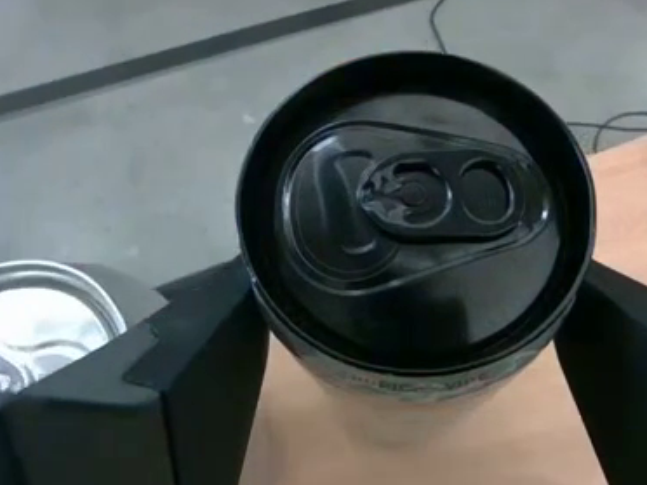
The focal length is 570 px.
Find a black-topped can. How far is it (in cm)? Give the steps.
Pixel: (416, 245)
Endpoints: (237, 225), (593, 225)
Size in pixels = 593 − 237 = 356 px
Actual size ≈ 5.6 cm
Distance from the camera = focal length × actual size / size in pixels = 570 × 5.6 / 356 = 9.0 cm
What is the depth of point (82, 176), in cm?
139.5
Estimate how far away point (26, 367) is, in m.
0.107
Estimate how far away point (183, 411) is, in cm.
6.5
